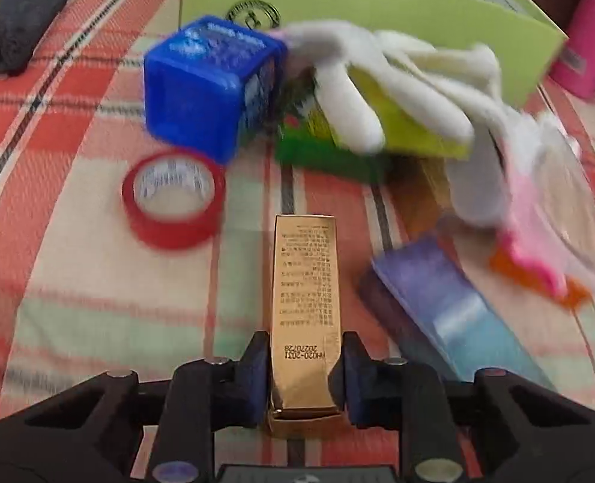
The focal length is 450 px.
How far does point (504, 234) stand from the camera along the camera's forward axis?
0.190 meters

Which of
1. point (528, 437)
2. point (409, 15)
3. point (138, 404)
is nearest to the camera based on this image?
point (528, 437)

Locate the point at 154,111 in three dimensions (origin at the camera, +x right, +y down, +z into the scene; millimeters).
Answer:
(-73, -66, 213)

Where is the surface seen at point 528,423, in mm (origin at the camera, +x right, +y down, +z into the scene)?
(42, 34, 70)

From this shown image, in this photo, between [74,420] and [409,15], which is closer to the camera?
[74,420]

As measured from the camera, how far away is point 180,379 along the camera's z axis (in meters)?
0.092

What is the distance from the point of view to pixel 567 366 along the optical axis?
0.199 m

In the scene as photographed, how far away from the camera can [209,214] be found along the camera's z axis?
184mm

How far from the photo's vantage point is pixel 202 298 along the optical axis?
0.178 m

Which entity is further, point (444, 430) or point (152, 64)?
point (152, 64)

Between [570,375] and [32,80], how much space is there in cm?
36.0

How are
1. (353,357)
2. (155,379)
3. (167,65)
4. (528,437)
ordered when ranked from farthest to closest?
(167,65), (155,379), (353,357), (528,437)

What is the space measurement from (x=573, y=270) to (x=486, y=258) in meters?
0.050

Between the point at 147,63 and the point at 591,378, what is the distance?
28.2cm

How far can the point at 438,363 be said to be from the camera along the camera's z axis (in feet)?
0.546

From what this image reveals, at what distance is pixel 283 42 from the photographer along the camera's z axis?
8.34 inches

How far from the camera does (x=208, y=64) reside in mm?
187

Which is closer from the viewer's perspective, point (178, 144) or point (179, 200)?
point (179, 200)

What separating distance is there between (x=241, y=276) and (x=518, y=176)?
0.486 ft

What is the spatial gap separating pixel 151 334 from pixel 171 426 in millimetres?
95

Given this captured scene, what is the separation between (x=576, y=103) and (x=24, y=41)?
50.9 cm

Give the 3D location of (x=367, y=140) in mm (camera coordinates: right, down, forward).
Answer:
(26, -37, 162)

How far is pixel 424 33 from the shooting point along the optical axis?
0.883ft
